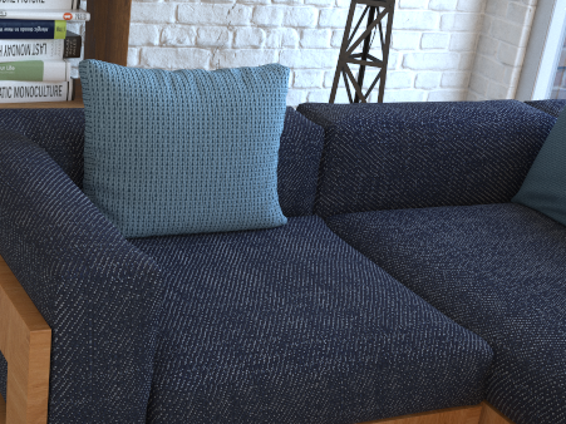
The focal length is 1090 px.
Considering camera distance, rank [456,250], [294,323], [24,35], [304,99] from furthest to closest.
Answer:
[304,99]
[24,35]
[456,250]
[294,323]

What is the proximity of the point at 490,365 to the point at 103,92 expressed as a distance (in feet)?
3.40

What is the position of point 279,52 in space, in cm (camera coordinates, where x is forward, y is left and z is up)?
(392, 2, 55)

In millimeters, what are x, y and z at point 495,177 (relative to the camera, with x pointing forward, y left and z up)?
(3213, -606, 93)

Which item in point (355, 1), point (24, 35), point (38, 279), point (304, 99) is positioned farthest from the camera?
point (304, 99)

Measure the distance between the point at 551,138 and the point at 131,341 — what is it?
66.0 inches

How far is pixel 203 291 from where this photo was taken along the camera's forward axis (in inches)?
91.5

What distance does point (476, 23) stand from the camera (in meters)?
4.29

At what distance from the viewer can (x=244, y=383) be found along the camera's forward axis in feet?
6.78

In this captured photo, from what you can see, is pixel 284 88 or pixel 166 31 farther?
pixel 166 31

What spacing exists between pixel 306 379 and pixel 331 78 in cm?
210

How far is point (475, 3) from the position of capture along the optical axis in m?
4.25

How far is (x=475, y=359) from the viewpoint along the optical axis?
232 cm

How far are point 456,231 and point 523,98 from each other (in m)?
1.41

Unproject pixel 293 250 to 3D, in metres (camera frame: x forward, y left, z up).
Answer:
(2.62, -0.02, -0.09)

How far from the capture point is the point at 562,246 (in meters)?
2.90

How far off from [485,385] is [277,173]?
0.81 m

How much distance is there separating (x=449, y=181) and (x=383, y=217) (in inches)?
11.9

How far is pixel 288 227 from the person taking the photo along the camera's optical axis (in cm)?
276

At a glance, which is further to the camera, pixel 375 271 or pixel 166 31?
pixel 166 31

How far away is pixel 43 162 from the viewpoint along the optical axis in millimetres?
2314

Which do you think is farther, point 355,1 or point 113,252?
point 355,1

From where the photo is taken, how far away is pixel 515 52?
4.14m
